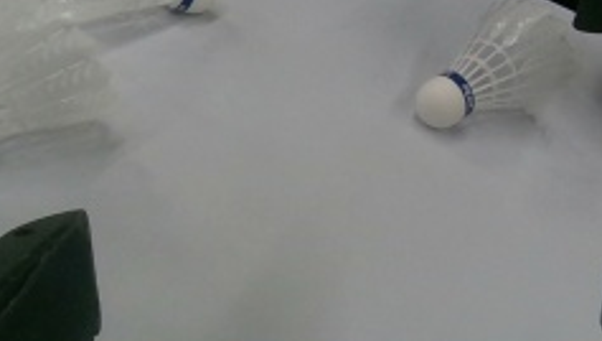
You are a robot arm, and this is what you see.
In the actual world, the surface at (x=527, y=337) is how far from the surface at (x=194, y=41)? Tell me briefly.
approx 210 mm
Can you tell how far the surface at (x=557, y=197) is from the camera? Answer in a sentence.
It's roughly 273 mm from the lens.
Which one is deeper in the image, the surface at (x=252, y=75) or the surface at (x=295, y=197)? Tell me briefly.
Probably the surface at (x=252, y=75).
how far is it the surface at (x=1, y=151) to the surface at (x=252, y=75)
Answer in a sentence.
My estimate is 124 mm.
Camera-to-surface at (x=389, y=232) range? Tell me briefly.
225 mm.
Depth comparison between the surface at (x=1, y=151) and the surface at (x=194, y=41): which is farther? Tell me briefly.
The surface at (x=194, y=41).
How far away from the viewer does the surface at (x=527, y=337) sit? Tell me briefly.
204 mm from the camera.
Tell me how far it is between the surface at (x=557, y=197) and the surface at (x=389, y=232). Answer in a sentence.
It comes to 103 mm.
